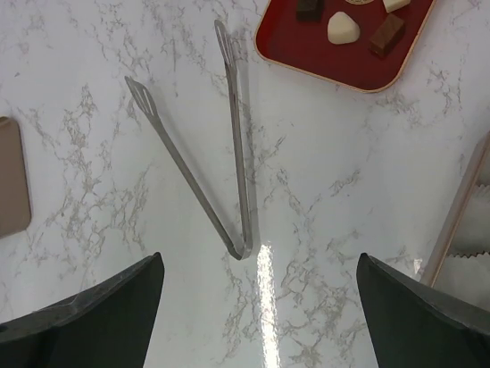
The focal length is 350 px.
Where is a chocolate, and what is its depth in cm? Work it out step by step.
Location: (343, 29)
Endpoints: (328, 28), (359, 28)
Span in the image = 359 - 328 = 31 px
Physical span ≈ 3.2 cm
Distance from the camera = focal length × physical span / span in the image = 350 × 3.2 / 31 = 36.1 cm
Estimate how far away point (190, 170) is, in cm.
43.4
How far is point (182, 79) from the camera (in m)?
0.445
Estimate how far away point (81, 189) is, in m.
0.494
